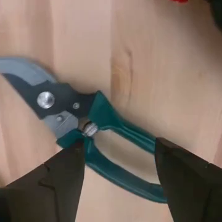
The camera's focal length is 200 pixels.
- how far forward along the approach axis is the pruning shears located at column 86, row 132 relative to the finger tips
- 3.4 cm
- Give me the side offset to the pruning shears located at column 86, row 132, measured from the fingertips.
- left: 2.2 cm
